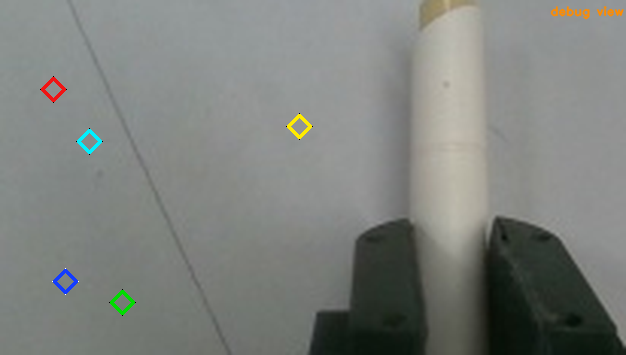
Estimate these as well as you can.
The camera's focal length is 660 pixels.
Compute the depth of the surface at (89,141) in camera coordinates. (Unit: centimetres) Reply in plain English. That's 13.4 cm.
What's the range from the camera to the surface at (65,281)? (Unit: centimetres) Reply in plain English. 12.4 cm from the camera.
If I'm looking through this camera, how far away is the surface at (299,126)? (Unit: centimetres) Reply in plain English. It's about 12.9 cm away.
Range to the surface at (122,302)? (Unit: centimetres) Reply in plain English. That's 12.1 cm.
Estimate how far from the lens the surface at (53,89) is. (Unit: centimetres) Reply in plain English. 13.9 cm, roughly.
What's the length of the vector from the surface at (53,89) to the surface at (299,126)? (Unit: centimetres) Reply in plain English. The distance is about 5.0 cm.
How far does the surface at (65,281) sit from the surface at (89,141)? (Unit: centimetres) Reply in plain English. Estimated: 2.7 cm.
